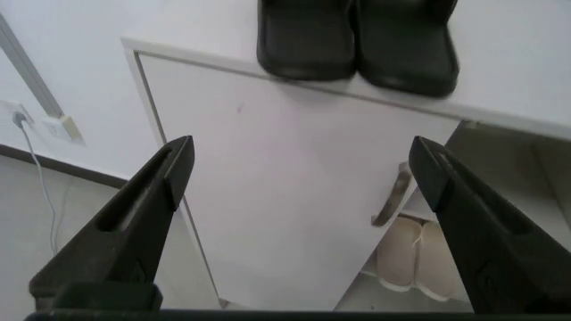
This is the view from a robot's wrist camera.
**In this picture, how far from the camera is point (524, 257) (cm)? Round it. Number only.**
7

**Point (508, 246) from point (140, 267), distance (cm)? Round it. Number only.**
9

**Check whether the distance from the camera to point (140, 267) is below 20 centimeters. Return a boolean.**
True

